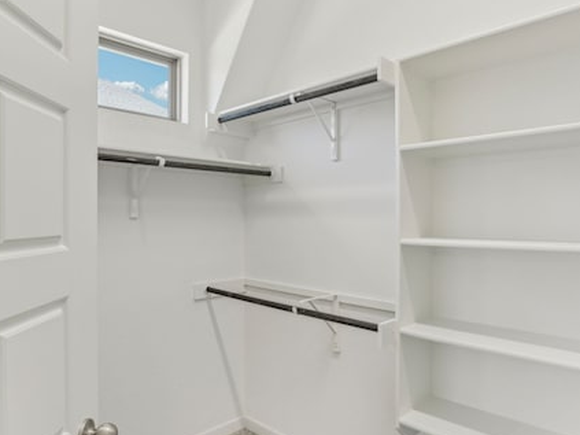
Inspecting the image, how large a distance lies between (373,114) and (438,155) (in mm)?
436

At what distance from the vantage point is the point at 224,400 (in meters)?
2.60

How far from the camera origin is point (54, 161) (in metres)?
0.89

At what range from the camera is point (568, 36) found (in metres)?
1.29

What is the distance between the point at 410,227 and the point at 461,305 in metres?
0.39

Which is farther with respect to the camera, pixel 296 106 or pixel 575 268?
pixel 296 106

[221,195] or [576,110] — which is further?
[221,195]

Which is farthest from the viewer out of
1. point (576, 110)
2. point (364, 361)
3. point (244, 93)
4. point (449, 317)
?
point (244, 93)

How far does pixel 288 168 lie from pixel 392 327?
1.13 metres

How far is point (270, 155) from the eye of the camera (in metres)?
2.48

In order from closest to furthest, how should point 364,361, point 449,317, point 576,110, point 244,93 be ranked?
point 576,110 → point 449,317 → point 364,361 → point 244,93

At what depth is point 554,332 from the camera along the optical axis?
142 cm

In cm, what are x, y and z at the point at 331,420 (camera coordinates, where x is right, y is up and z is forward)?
(22, -104, 217)

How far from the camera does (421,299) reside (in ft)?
5.51

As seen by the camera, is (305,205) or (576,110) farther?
(305,205)

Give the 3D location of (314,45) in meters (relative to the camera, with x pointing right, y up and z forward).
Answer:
(0.13, 0.89, 2.22)

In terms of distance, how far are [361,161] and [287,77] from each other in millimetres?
703

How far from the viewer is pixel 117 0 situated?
2143mm

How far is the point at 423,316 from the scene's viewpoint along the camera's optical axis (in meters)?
1.69

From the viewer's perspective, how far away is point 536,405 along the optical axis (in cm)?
146

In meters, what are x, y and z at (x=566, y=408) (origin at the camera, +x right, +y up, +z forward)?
(0.95, -0.65, 1.39)

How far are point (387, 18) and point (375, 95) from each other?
1.15 ft

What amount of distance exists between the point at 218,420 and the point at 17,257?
2133mm
